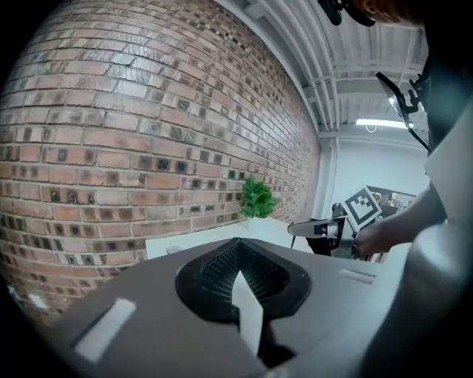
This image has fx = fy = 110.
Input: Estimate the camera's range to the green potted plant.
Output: around 55.4 centimetres
